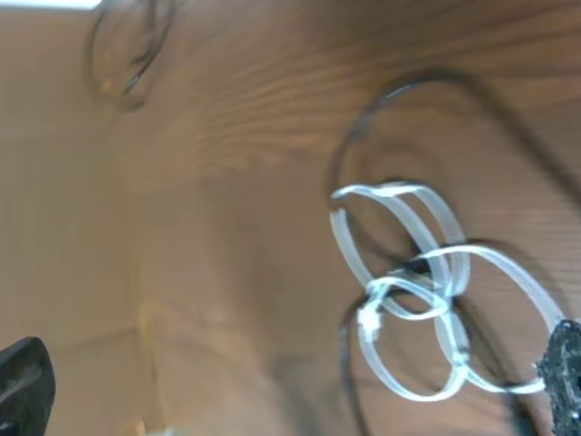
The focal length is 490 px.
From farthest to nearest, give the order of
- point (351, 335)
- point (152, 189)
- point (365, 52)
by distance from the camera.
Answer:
point (152, 189), point (351, 335), point (365, 52)

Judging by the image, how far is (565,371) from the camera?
9.0 centimetres

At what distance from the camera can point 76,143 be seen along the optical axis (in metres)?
0.876

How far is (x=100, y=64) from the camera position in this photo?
895 mm

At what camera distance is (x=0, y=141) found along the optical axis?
0.811 meters

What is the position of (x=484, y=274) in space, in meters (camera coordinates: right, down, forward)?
(0.111, 0.032, 0.284)

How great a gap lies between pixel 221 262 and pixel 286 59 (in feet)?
0.905

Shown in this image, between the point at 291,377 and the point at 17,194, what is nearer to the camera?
the point at 291,377

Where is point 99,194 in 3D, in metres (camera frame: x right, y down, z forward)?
(-0.353, -0.044, 0.898)

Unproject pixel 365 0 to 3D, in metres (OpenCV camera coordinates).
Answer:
(0.050, -0.146, 0.324)

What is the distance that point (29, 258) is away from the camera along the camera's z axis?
32.98 inches

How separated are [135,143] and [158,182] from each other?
0.377 feet

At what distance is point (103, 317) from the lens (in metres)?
0.904

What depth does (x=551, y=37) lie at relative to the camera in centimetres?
22.8

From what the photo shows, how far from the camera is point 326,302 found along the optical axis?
1.393 feet

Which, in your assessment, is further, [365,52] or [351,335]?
[351,335]

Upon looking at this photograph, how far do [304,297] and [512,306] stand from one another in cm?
21.1

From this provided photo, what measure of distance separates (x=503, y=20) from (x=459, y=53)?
0.099 feet

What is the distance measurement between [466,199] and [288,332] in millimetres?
259

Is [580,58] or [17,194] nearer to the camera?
[580,58]

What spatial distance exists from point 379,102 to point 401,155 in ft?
0.133

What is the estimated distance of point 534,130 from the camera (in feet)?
0.799

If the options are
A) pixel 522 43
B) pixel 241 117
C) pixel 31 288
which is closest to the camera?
pixel 522 43
